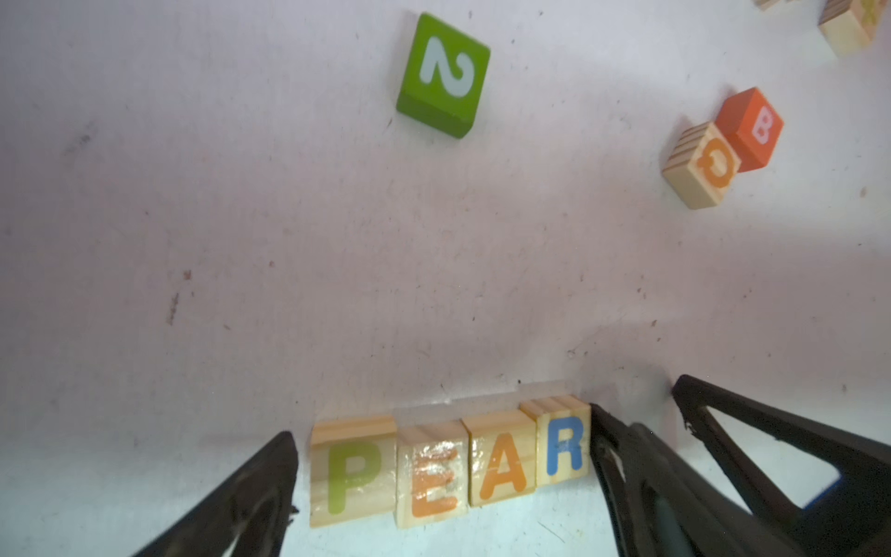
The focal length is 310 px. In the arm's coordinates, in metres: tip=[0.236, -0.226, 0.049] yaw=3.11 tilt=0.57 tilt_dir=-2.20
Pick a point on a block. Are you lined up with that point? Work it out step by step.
Block: at (351, 445)
Going straight down, the gripper lands at: (415, 401)
Error right in the image ≈ -0.027 m
Error up in the image ≈ -0.007 m
Image right, in the arm's axes = (cos(yaw), sin(yaw)) = (cos(3.11), sin(3.11)) = (-1.000, 0.032)
Image up, in the arm's axes = (-sin(yaw), cos(yaw)) = (-0.032, -1.000)
Move = error right × image right + error up × image up = -0.027 × (-1.000, 0.032) + (-0.007) × (-0.032, -1.000) = (0.027, 0.006) m
Target = tip + move = (0.236, -0.226) + (0.027, 0.006) = (0.263, -0.220) m
Distance to move = √(0.027² + 0.006²) = 0.028 m
Lined up (within 0.02 m)? 0.028 ≥ 0.02, so no
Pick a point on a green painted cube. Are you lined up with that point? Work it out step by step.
Green painted cube: at (441, 93)
Going straight down, the gripper lands at: (415, 401)
Error right in the image ≈ 0.005 m
Error up in the image ≈ 0.112 m
Image right, in the arm's axes = (cos(yaw), sin(yaw)) = (cos(3.11), sin(3.11)) = (-1.000, 0.032)
Image up, in the arm's axes = (-sin(yaw), cos(yaw)) = (-0.032, -1.000)
Move = error right × image right + error up × image up = 0.005 × (-1.000, 0.032) + 0.112 × (-0.032, -1.000) = (-0.009, -0.112) m
Target = tip + move = (0.236, -0.226) + (-0.009, -0.112) = (0.227, -0.338) m
Distance to move = √((-0.009)² + (-0.112)²) = 0.112 m
Lined up (within 0.02 m)? 0.112 ≥ 0.02, so no
